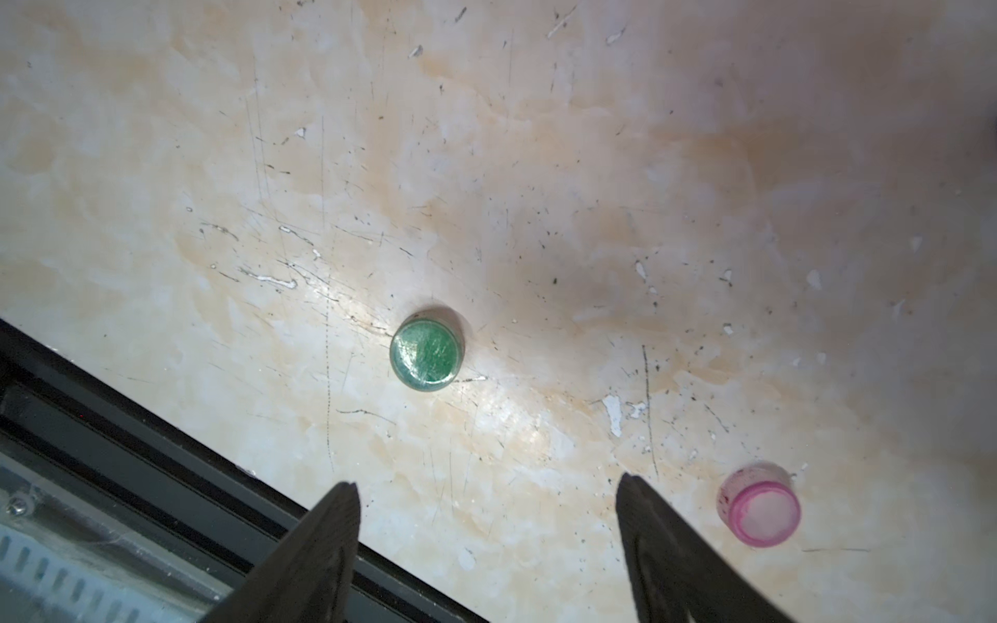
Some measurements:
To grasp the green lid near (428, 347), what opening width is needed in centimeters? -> around 3.2 cm
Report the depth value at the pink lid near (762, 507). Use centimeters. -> around 16.9 cm
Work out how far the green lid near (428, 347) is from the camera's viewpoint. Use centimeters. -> around 15.7 cm
